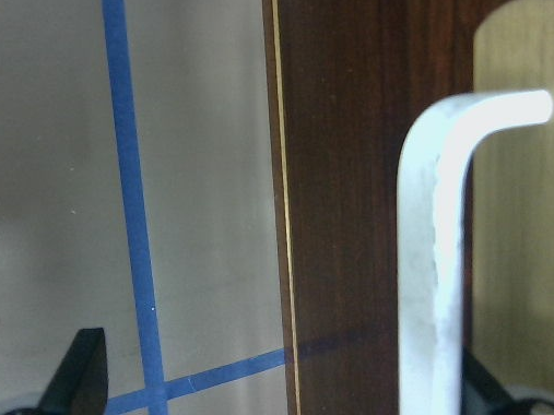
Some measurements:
> The gripper should point straight at the bent metal handle at pixel x=444, y=139. How far must it move in each in-plane direction? I need it in centimeters. Use a full sentence.
Pointing the fingers straight at the bent metal handle at pixel x=444, y=139 calls for a shift of 4.2 centimeters to the right and 6.5 centimeters up.
